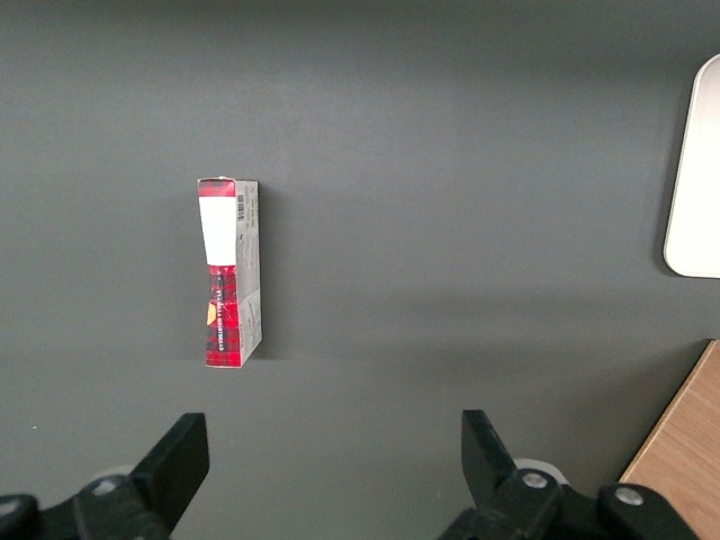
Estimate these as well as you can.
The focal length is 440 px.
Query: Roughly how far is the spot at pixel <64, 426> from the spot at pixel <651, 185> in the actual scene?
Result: about 835 mm
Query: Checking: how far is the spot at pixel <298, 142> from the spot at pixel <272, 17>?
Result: about 141 mm
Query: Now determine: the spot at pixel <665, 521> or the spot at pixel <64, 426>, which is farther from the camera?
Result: the spot at pixel <64, 426>
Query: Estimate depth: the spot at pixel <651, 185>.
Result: about 530 mm
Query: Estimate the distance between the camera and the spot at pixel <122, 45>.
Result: about 502 mm
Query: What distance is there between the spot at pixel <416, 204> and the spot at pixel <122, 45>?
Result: about 390 mm
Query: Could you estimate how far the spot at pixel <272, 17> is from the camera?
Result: about 496 mm
